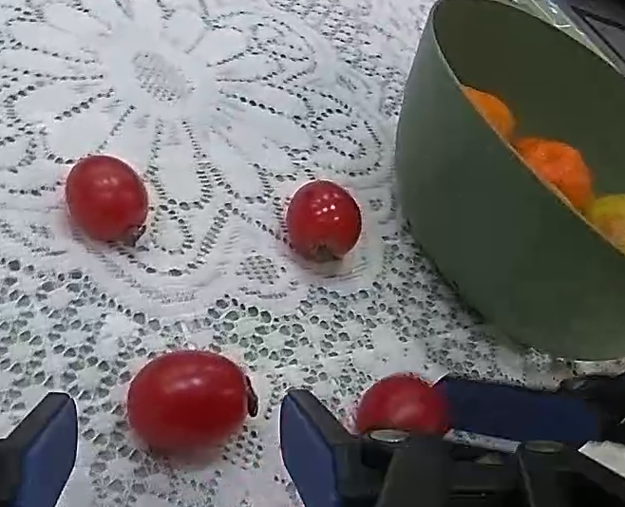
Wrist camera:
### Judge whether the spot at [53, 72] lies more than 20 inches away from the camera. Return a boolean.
False

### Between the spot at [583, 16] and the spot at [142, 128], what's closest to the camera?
The spot at [142, 128].

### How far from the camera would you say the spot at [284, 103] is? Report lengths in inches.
13.7 inches.

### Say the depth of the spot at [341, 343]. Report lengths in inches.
10.3 inches.

